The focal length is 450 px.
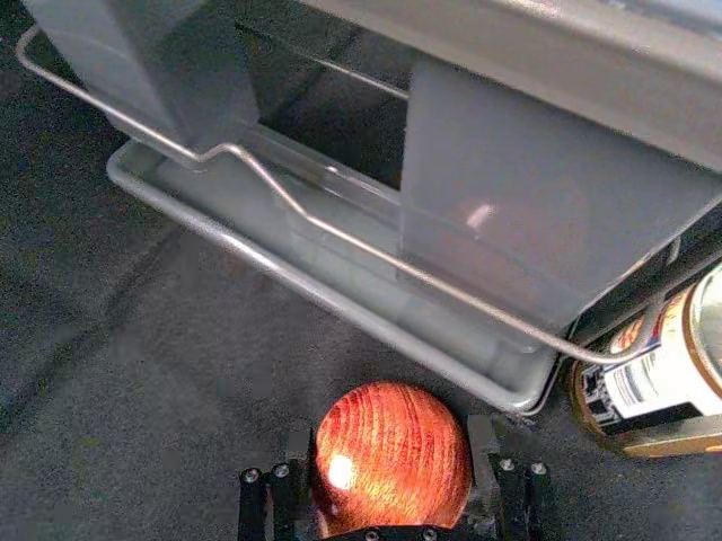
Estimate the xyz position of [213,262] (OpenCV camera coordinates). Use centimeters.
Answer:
(-7.3, -0.5, 22.1)

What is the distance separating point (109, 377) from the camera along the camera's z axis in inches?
7.90

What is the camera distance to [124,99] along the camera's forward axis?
168mm

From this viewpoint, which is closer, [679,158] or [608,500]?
[679,158]

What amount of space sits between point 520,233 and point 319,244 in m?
0.124

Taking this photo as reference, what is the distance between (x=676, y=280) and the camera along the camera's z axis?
4.48 inches

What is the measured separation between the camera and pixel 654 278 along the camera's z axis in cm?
12.5

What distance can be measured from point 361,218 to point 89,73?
0.127m

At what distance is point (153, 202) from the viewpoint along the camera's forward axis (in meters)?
0.217

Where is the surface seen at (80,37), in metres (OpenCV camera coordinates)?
(-0.093, -0.078, 0.146)

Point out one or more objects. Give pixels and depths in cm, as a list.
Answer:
- round spoon bowl (390, 451): 14.5 cm

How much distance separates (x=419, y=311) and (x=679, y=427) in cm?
10.1

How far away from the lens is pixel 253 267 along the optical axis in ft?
0.718

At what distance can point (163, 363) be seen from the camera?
20.2 centimetres

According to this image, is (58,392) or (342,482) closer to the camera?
(342,482)

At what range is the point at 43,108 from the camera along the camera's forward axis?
0.872 feet

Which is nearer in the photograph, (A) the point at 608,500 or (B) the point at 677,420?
(B) the point at 677,420

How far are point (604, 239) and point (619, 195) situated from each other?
0.046 feet
